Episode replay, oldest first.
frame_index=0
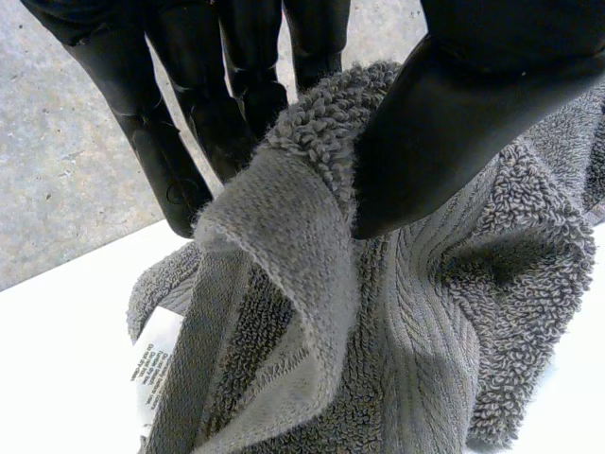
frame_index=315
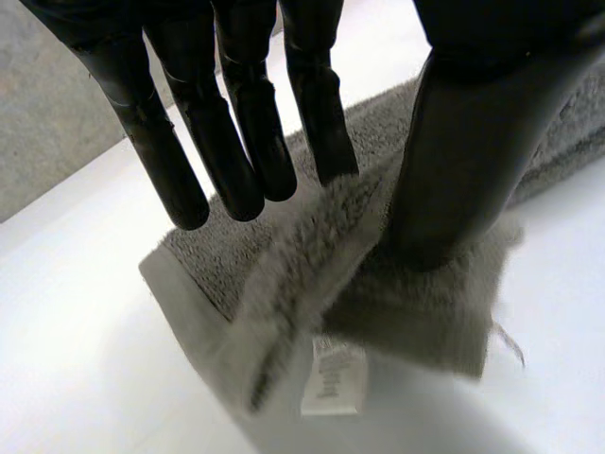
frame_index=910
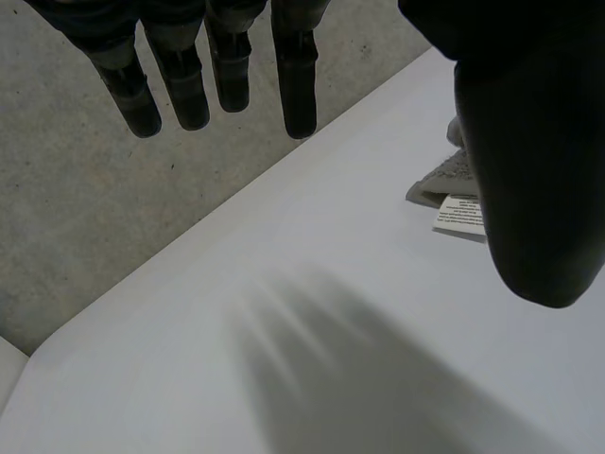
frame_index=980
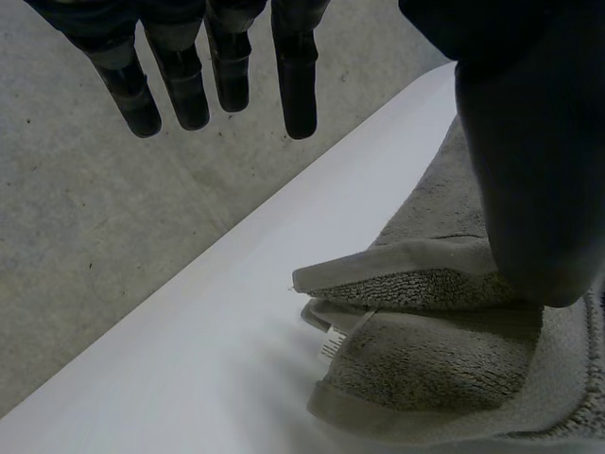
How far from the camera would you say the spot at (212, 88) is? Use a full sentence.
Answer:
By my estimate, the spot at (212, 88) is 26.1 inches from the camera.
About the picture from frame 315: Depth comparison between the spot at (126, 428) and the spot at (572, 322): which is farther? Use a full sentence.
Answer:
Ranking the spot at (126, 428) and the spot at (572, 322) by depth, the farther comes out as the spot at (126, 428).
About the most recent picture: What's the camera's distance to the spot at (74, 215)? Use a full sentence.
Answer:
Measured from the camera, the spot at (74, 215) is 22.4 inches away.
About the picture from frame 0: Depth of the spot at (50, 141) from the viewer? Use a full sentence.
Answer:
Relative to the camera, the spot at (50, 141) sits at a depth of 20.8 inches.
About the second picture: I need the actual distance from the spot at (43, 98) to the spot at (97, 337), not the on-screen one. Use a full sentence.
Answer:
The spot at (43, 98) and the spot at (97, 337) sit about 16.7 inches from each other.
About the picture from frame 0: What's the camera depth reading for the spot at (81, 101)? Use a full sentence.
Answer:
Seen from the camera, the spot at (81, 101) lies at a depth of 21.3 inches.
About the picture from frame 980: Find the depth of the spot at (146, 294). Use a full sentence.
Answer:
The estimated depth of the spot at (146, 294) from the camera is 24.7 inches.
